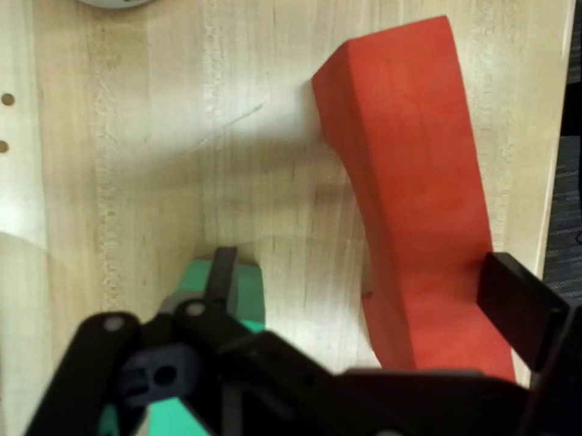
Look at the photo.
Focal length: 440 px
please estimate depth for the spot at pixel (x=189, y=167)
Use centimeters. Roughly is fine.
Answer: Depth: 22cm.
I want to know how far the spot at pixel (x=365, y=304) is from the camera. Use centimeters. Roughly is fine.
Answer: 23cm, roughly.
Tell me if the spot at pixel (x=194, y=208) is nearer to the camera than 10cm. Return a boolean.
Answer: False
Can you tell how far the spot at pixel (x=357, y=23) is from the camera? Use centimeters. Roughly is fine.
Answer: 21cm.
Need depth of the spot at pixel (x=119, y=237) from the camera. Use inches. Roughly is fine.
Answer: The camera is 9in from the spot at pixel (x=119, y=237).
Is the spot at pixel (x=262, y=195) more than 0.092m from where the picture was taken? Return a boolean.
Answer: True
